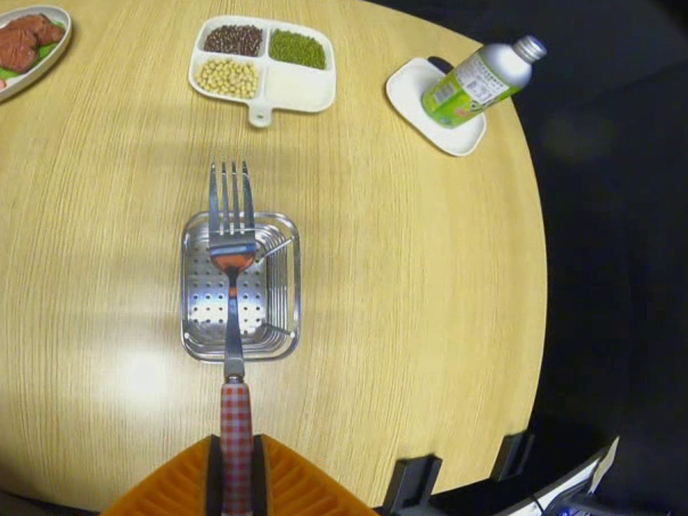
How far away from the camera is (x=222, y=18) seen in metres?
0.34

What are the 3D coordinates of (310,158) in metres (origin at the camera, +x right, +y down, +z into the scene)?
(-0.029, -0.112, 0.357)

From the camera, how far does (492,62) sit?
312 millimetres

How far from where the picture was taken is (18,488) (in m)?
0.20

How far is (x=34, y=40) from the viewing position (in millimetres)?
246

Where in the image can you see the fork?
(234, 309)

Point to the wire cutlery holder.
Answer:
[278, 304]

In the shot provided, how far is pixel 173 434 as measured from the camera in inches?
10.99

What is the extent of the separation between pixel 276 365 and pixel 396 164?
0.869 feet

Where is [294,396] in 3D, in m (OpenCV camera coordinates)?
(-0.041, 0.149, 0.328)

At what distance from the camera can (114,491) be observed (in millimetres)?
245

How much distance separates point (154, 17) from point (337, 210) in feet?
1.19

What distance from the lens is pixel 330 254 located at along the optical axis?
0.35 m

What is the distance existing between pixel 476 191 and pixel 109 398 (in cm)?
46.6

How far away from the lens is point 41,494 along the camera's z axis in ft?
0.69

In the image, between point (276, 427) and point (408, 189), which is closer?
point (276, 427)

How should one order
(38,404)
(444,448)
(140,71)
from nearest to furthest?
(38,404)
(140,71)
(444,448)

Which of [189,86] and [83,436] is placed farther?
[189,86]

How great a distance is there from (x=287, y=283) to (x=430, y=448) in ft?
0.93
